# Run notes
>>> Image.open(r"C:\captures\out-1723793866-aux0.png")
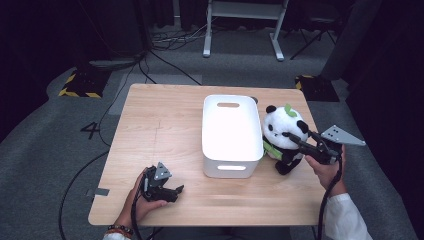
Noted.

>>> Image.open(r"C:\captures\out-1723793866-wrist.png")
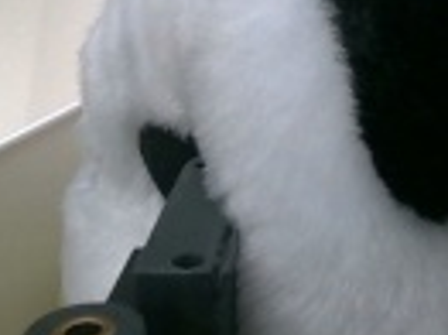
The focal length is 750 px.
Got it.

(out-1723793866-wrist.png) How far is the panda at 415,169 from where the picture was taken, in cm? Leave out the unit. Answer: 7.3
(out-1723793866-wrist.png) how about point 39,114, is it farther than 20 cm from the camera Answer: yes
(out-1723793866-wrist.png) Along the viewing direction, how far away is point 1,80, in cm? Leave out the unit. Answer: 36.6
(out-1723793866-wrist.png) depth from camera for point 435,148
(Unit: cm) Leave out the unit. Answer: 7.2
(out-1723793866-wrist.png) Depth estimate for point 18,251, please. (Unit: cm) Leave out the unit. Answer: 18.5
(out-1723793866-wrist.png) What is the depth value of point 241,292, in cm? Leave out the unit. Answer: 7.9
